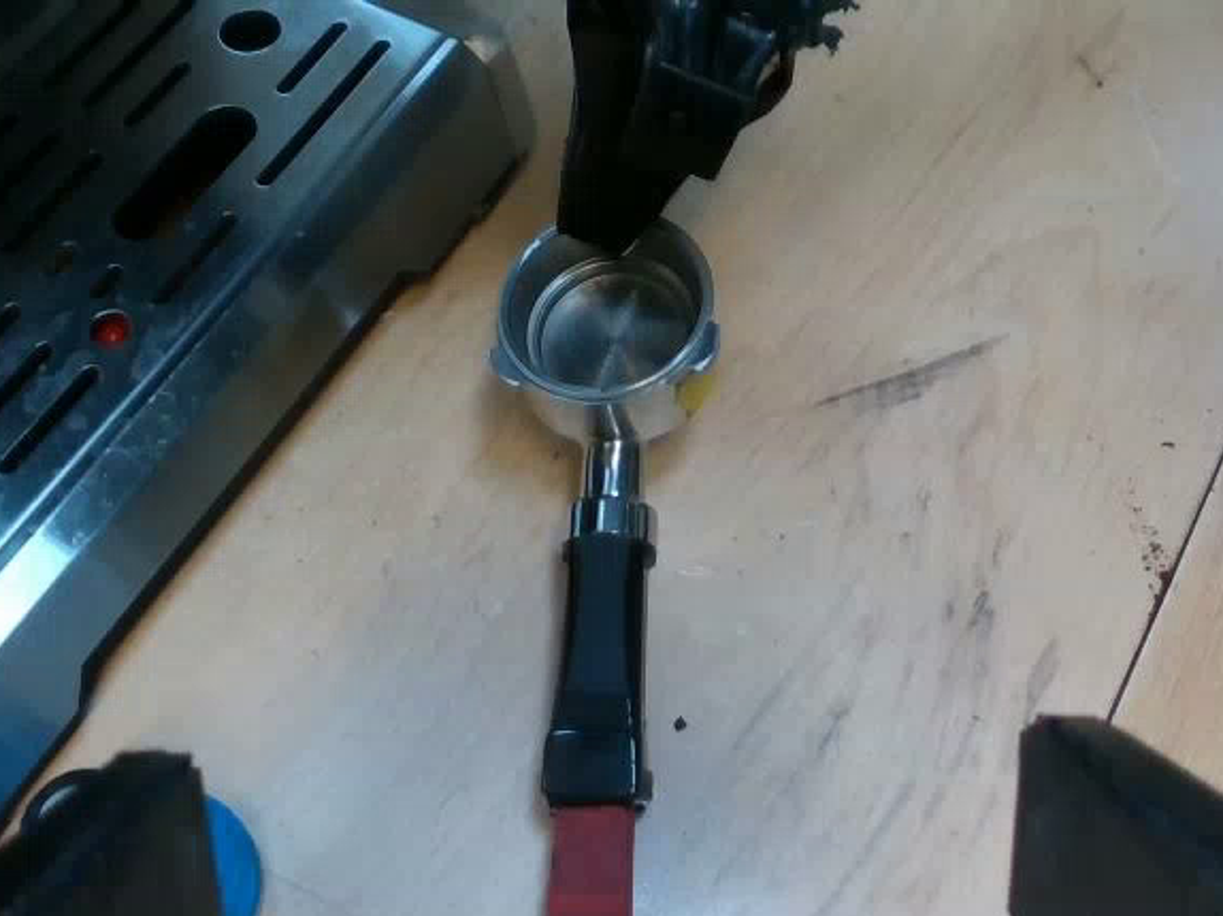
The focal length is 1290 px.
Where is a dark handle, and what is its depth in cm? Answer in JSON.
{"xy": [593, 750], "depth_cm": 32.7}
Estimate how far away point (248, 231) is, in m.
0.363
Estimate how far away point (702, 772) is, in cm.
35.0
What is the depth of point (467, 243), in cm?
43.5
